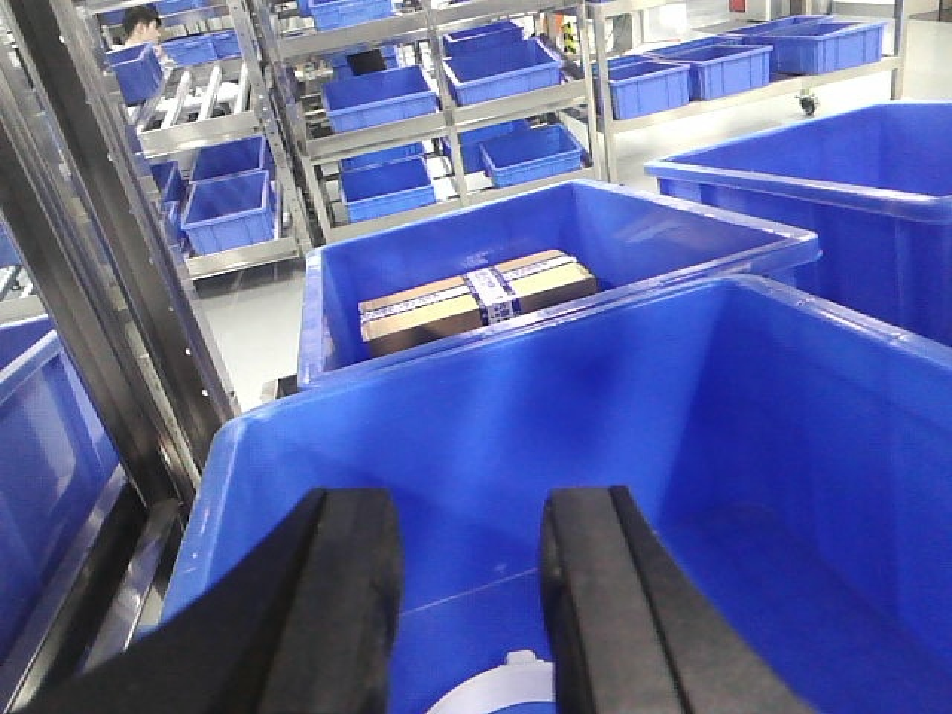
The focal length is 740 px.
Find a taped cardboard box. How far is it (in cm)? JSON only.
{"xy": [451, 305], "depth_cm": 77.3}
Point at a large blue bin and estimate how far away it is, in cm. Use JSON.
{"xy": [57, 461], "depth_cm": 66.4}
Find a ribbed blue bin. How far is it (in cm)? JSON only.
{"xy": [635, 238], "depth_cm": 73.0}
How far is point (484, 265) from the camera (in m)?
0.904
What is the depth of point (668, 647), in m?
0.076
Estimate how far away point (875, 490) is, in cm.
34.8
